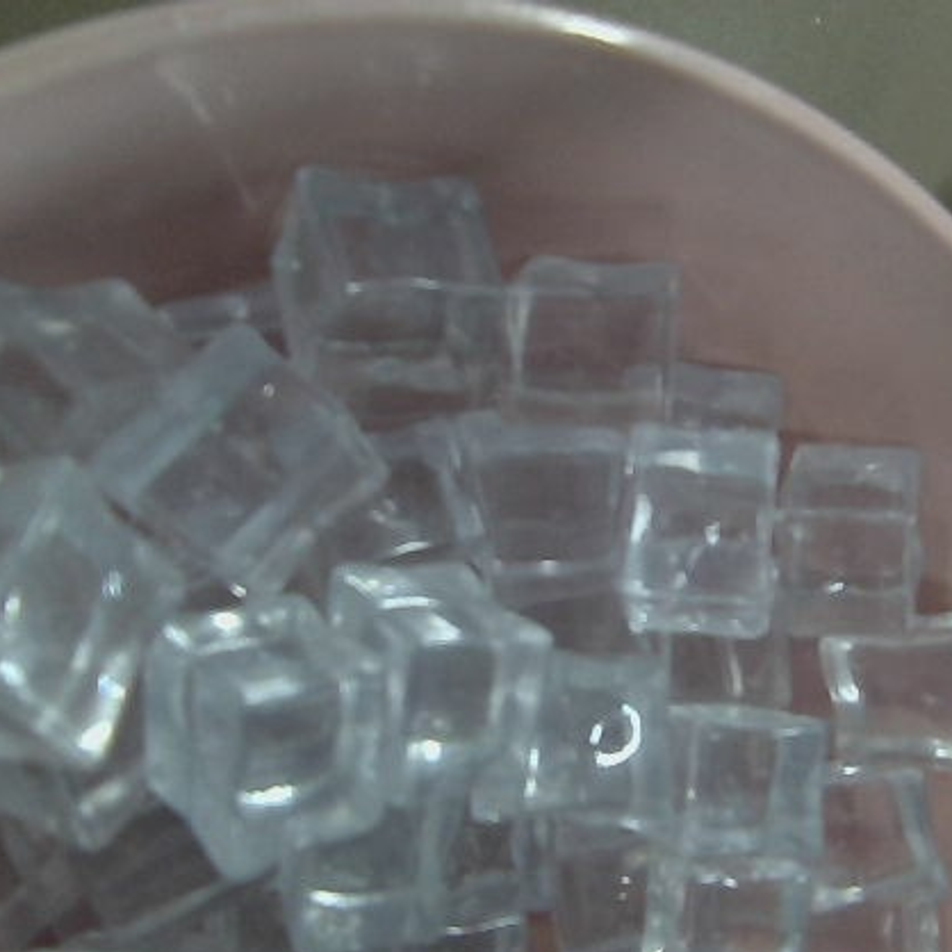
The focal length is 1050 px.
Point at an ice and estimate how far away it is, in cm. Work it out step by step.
Position in the image: (702, 490)
Edge pixels: (695, 632), (706, 432)
Span in the image = sqrt((706 - 695)^2 + (632 - 432)^2) = 200 px
Real span: about 2.8 cm
Depth = focal length * real span / span in the image = 1050 * 2.8 / 200 = 14.7 cm
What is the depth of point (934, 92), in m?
0.257
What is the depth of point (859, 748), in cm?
16.5
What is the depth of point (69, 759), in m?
0.109
